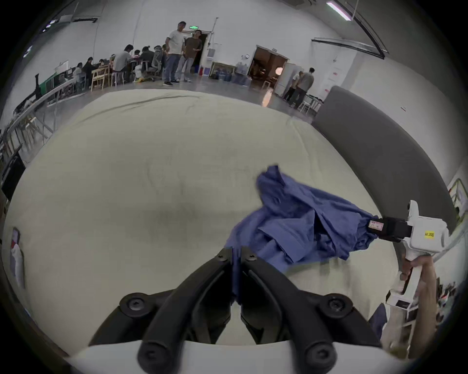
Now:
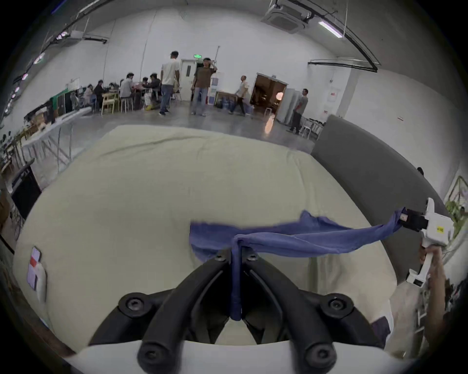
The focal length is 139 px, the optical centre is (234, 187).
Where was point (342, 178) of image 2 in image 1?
[345, 150]
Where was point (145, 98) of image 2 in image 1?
[136, 70]
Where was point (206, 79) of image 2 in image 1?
[201, 49]
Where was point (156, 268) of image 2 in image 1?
[123, 238]
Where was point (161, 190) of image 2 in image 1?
[141, 145]
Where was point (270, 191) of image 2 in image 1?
[271, 150]
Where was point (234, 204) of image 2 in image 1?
[228, 160]
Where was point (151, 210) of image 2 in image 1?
[126, 166]
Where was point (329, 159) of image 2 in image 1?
[332, 130]
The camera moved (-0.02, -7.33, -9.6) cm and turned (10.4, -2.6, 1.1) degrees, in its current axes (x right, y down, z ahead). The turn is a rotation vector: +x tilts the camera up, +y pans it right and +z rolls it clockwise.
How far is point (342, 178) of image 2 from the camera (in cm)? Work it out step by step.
In image 1: (345, 150)
Lens distortion: too large to triangulate
Depth by eye ≈ 91.1 cm
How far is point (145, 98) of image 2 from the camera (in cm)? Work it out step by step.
In image 1: (136, 70)
Lens distortion: too large to triangulate
Depth by eye ≈ 308.6 cm
